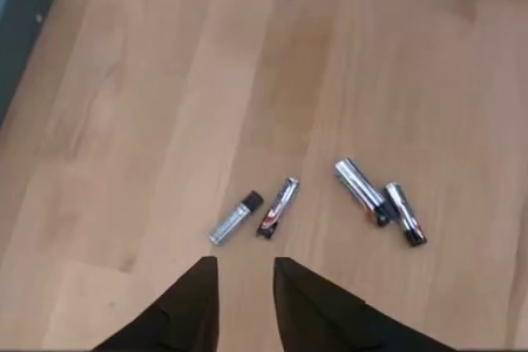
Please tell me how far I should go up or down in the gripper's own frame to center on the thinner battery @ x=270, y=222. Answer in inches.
Down: 1.4 in.
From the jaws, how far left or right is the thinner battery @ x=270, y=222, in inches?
Right: 0.9 in.
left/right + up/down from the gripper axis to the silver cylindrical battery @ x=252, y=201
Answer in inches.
Right: 0.5 in, then down: 1.0 in.
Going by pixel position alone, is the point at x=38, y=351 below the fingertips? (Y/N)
Y.
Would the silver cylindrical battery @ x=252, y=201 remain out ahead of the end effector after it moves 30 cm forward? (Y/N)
N.
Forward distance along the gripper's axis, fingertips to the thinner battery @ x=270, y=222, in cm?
12.9 cm.
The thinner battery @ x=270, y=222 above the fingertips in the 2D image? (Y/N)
Y.
